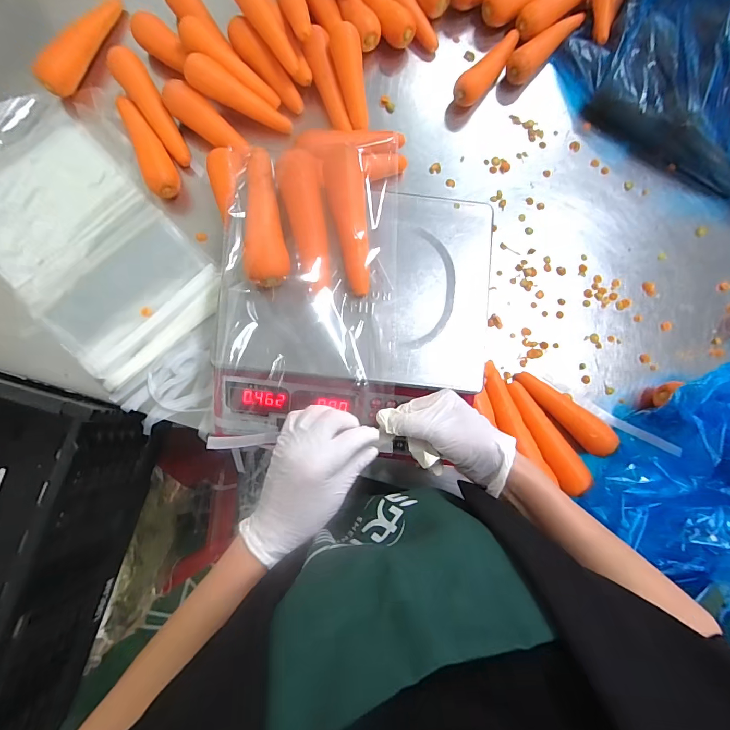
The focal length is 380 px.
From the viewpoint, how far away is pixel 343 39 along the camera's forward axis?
1.742 feet

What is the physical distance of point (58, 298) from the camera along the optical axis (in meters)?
0.496

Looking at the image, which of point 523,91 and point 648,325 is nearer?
point 648,325

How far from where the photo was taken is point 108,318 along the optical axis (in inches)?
19.63

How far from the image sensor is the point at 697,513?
17.22 inches

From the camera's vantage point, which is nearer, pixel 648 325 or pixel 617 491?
pixel 617 491

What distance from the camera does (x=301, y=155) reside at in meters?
0.394

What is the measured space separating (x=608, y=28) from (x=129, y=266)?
2.558ft

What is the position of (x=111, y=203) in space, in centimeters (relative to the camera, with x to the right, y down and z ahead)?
(-35.0, -22.3, 53.0)

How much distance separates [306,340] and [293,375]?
0.039m

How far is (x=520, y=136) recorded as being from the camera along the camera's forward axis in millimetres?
585

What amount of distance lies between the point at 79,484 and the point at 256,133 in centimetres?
53.1

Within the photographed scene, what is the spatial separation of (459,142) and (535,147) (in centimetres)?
11.6

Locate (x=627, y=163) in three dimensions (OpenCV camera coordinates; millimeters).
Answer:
(396, -304, 580)

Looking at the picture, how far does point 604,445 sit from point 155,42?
82.5cm

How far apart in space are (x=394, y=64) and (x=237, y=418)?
58.7 centimetres

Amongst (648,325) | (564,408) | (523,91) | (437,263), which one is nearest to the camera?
(437,263)

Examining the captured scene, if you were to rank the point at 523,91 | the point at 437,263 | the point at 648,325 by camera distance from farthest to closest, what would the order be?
the point at 523,91, the point at 648,325, the point at 437,263

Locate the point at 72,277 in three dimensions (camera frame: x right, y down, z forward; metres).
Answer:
(-0.383, -0.114, 0.503)

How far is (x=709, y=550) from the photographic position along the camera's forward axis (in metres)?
0.452

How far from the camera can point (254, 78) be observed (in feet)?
1.798

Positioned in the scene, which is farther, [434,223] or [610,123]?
[610,123]

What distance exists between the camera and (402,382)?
415mm
